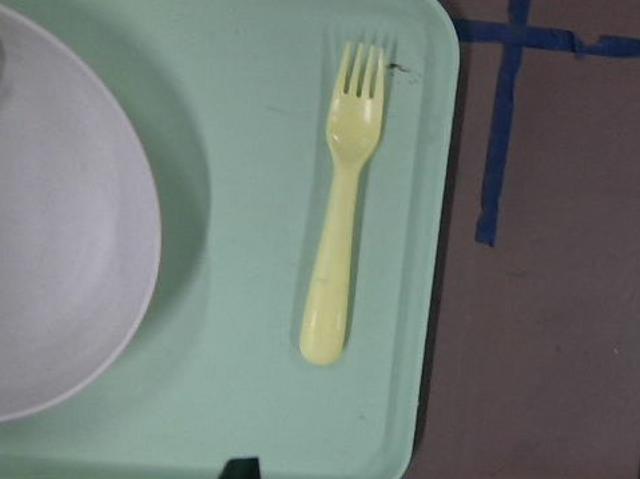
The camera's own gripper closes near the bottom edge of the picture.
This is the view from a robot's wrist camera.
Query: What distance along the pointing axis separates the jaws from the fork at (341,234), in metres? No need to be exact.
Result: About 0.15 metres
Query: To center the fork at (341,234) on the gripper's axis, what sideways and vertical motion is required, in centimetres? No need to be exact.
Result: 4 centimetres left; 5 centimetres up
